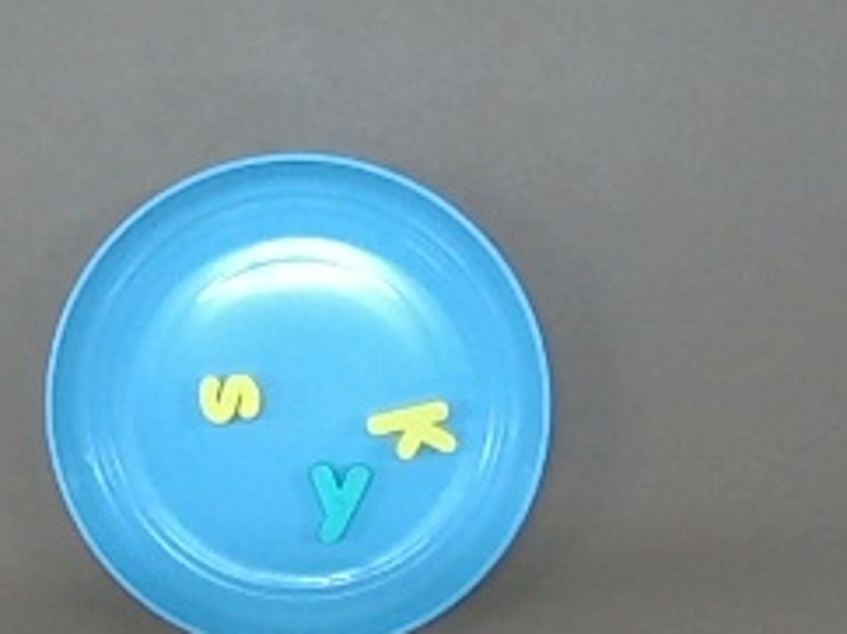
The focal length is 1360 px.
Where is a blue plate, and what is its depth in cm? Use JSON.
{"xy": [295, 401], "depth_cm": 54.9}
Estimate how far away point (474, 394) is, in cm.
54.2
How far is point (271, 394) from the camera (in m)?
0.549
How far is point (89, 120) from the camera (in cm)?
54.9
